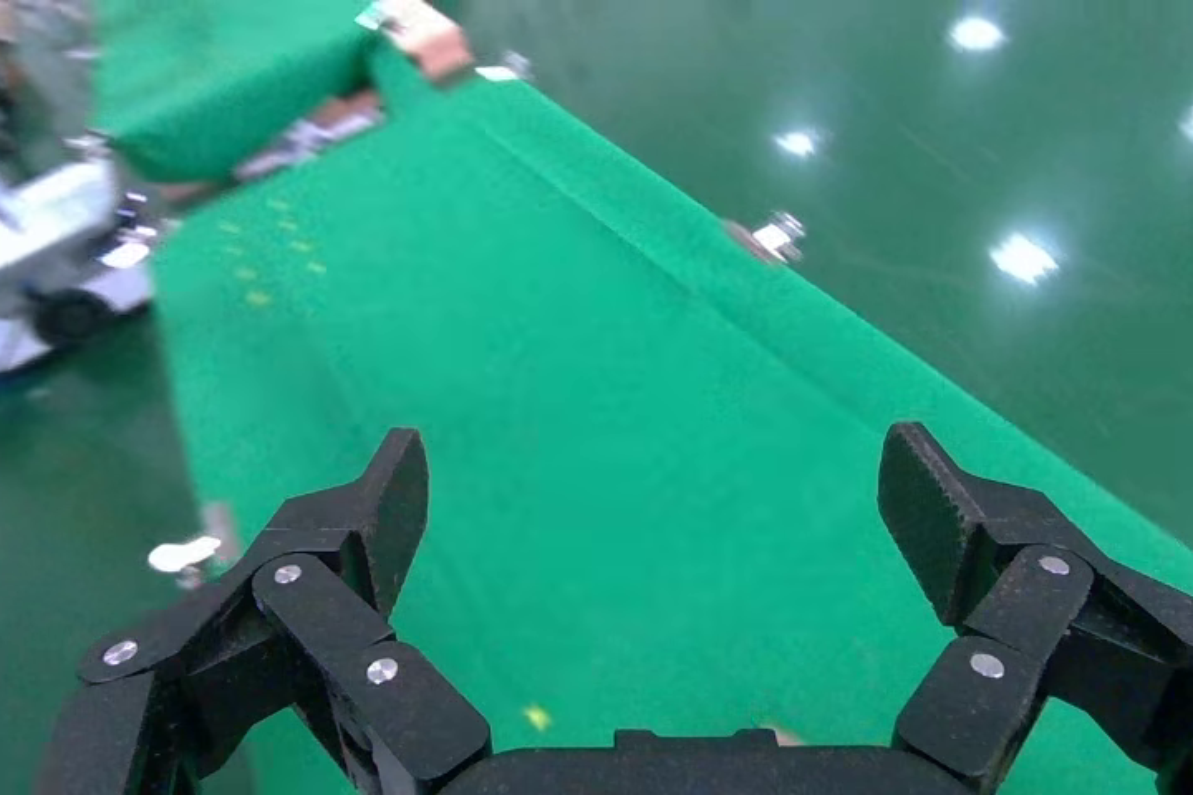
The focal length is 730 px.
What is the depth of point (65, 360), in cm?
173.9
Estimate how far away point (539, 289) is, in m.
0.71
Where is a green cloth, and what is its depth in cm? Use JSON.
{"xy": [216, 67], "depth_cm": 122.6}
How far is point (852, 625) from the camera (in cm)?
44.2
